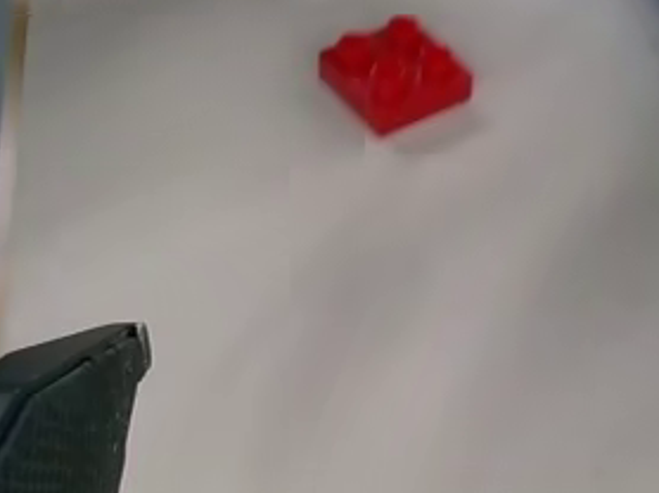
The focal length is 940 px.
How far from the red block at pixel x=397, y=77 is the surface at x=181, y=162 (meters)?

0.063m

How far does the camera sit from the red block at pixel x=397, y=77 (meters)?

0.259m

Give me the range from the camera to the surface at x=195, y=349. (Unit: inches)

8.6in

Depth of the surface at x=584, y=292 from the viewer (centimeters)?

21.9cm

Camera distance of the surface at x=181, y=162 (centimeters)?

26.2cm

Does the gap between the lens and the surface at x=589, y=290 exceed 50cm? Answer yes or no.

no

